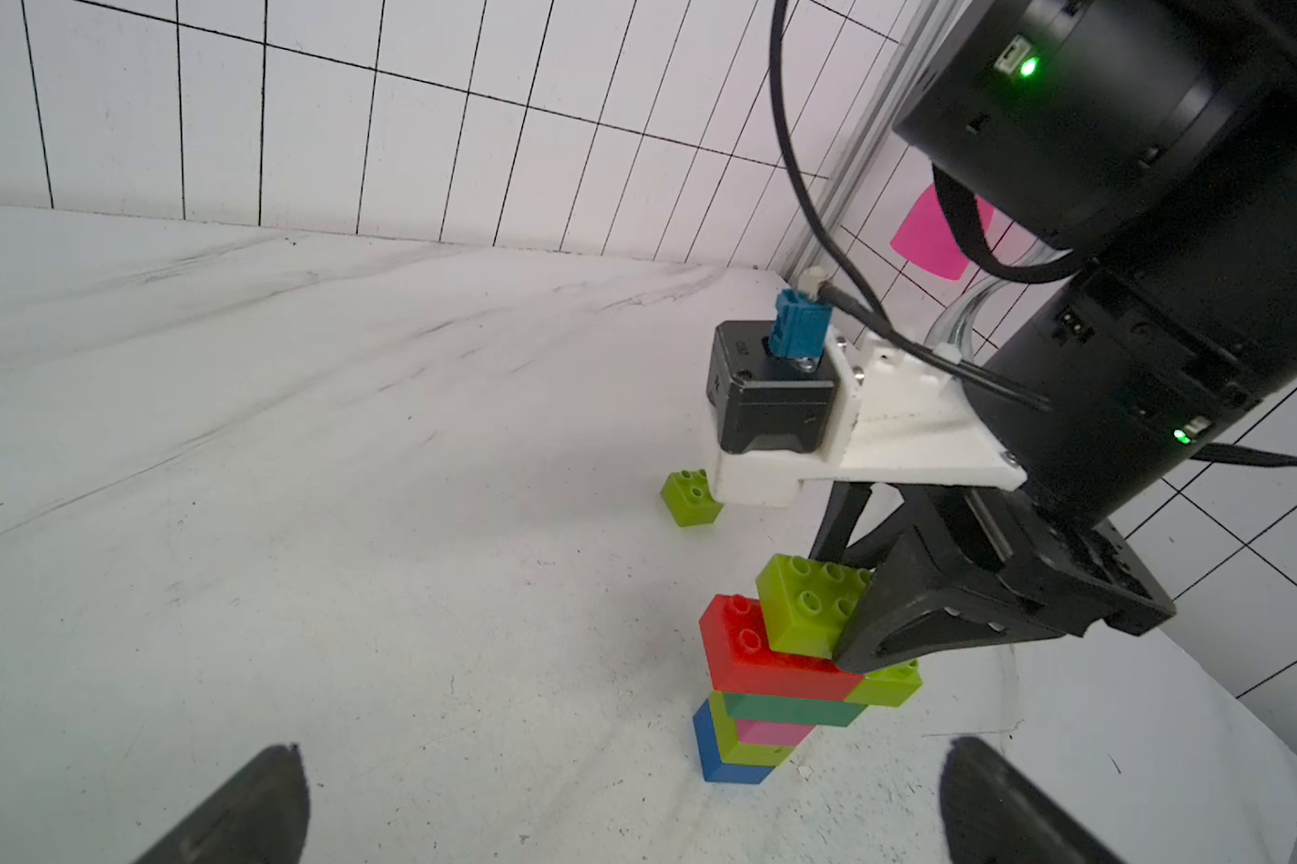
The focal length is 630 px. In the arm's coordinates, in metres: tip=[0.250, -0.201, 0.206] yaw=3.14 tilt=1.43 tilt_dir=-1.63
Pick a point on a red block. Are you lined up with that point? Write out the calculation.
Red block: at (748, 669)
Going straight down, the gripper lands: below the picture
Error right in the picture ≈ 0.098 m
Error up in the picture ≈ 0.099 m
Picture right, in the arm's axes = (cos(yaw), sin(yaw)) = (cos(3.14), sin(3.14)) = (-1.000, 0.002)
Picture up, in the arm's axes = (-sin(yaw), cos(yaw)) = (-0.002, -1.000)
Move = error right × picture right + error up × picture up = 0.098 × (-1.000, 0.002) + 0.099 × (-0.002, -1.000) = (-0.098, -0.099) m
Target = tip + move = (0.250, -0.201) + (-0.098, -0.099) = (0.152, -0.300) m
Distance to move = √((-0.098)² + (-0.099)²) = 0.139 m
Lined up (within 0.02 m)? 0.139 ≥ 0.02, so no
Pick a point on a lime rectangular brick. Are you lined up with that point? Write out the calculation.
Lime rectangular brick: at (811, 594)
Going straight down, the gripper lands: below the picture
Error right in the picture ≈ 0.112 m
Error up in the picture ≈ 0.115 m
Picture right, in the arm's axes = (cos(yaw), sin(yaw)) = (cos(3.14), sin(3.14)) = (-1.000, 0.002)
Picture up, in the arm's axes = (-sin(yaw), cos(yaw)) = (-0.002, -1.000)
Move = error right × picture right + error up × picture up = 0.112 × (-1.000, 0.002) + 0.115 × (-0.002, -1.000) = (-0.112, -0.115) m
Target = tip + move = (0.250, -0.201) + (-0.112, -0.115) = (0.138, -0.316) m
Distance to move = √((-0.112)² + (-0.115)²) = 0.161 m
Lined up (within 0.02 m)? 0.161 ≥ 0.02, so no
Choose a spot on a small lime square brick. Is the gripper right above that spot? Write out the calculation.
Small lime square brick: at (686, 508)
Going straight down, the gripper lands: below the picture
Error right in the picture ≈ 0.124 m
Error up in the picture ≈ 0.263 m
Picture right, in the arm's axes = (cos(yaw), sin(yaw)) = (cos(3.14), sin(3.14)) = (-1.000, 0.002)
Picture up, in the arm's axes = (-sin(yaw), cos(yaw)) = (-0.002, -1.000)
Move = error right × picture right + error up × picture up = 0.124 × (-1.000, 0.002) + 0.263 × (-0.002, -1.000) = (-0.125, -0.263) m
Target = tip + move = (0.250, -0.201) + (-0.125, -0.263) = (0.125, -0.464) m
Distance to move = √((-0.125)² + (-0.263)²) = 0.291 m
Lined up (within 0.02 m)? 0.291 ≥ 0.02, so no
